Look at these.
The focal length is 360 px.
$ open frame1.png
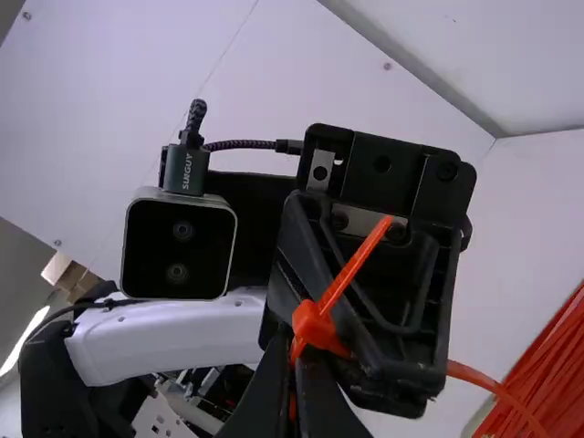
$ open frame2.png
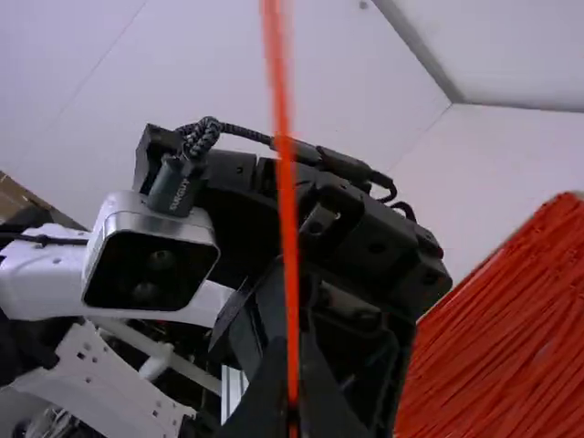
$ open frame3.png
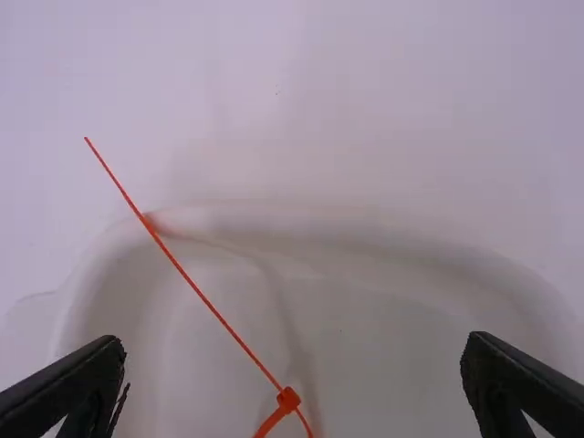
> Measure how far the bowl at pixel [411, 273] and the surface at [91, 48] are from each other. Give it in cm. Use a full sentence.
The Euclidean distance from the bowl at pixel [411, 273] to the surface at [91, 48] measures 20.7 cm.
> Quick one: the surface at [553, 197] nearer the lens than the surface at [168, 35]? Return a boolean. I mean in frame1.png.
True
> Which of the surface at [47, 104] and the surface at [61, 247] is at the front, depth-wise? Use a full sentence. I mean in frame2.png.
Between the surface at [47, 104] and the surface at [61, 247], the lens is nearest to the surface at [61, 247].
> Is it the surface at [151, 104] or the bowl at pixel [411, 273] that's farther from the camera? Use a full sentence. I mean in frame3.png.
When the surface at [151, 104] and the bowl at pixel [411, 273] are compared by camera distance, the farther is the surface at [151, 104].
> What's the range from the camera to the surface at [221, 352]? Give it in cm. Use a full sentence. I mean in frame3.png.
The estimated depth of the surface at [221, 352] from the camera is 16.7 cm.
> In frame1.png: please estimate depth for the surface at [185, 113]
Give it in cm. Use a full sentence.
Measured from the camera, the surface at [185, 113] is 75.9 cm away.
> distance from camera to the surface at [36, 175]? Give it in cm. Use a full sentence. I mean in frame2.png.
The surface at [36, 175] has a depth from the camera of 72.4 cm.
